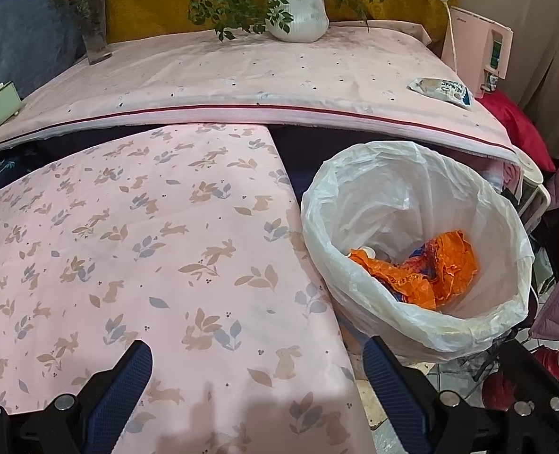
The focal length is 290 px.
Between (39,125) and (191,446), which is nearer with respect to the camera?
(191,446)

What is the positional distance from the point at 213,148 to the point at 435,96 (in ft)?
1.256

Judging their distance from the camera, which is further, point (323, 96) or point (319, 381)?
point (323, 96)

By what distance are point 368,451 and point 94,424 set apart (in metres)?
0.167

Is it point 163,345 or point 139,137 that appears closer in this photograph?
point 163,345

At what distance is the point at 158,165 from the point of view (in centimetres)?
34.8

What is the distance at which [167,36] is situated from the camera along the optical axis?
893 mm

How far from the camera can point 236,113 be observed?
0.398m

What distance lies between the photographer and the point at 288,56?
0.541m

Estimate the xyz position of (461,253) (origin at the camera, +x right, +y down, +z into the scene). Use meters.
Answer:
(0.245, 0.028, 0.332)

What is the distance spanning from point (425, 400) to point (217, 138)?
381 millimetres

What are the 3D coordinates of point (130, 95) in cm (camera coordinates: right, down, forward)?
(-25.0, -23.6, 42.0)

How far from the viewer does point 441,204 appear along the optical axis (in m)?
0.349

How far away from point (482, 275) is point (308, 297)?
249 millimetres

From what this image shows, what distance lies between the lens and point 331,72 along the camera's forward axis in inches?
18.54

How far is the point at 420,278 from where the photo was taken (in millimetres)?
354

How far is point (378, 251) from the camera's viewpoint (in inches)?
17.45
